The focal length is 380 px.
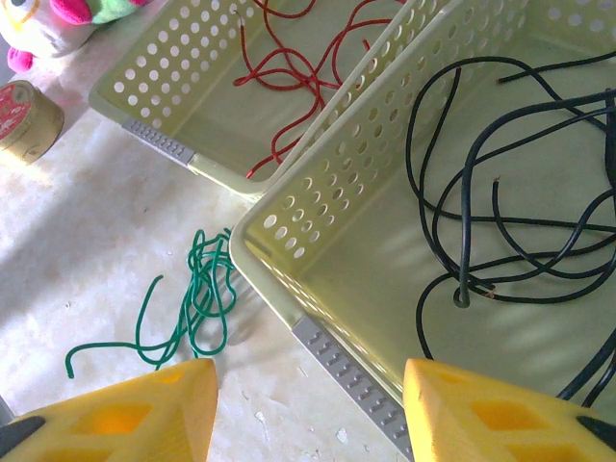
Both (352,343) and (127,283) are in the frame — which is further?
(127,283)

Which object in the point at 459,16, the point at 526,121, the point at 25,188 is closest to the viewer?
the point at 459,16

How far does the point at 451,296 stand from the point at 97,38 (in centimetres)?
54.4

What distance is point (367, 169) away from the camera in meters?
0.253

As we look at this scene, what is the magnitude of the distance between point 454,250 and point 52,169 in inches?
16.71

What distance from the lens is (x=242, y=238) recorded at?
0.665 feet

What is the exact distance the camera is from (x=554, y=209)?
0.236 m

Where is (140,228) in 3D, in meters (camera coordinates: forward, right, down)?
(0.341, -0.152, -0.006)

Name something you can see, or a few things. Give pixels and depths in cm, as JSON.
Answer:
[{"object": "small round tin", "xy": [24, 115], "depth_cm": 40.6}]

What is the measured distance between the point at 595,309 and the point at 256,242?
0.193 m

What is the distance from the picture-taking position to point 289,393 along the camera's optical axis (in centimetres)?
24.4

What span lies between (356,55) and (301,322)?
0.266m

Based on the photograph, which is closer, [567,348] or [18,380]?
[567,348]

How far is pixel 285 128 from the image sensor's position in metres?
0.322

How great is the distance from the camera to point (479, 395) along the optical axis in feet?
0.234

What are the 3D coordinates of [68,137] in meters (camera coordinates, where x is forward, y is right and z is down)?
(0.432, -0.276, -0.113)

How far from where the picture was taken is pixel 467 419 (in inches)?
2.50

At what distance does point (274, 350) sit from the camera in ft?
0.848
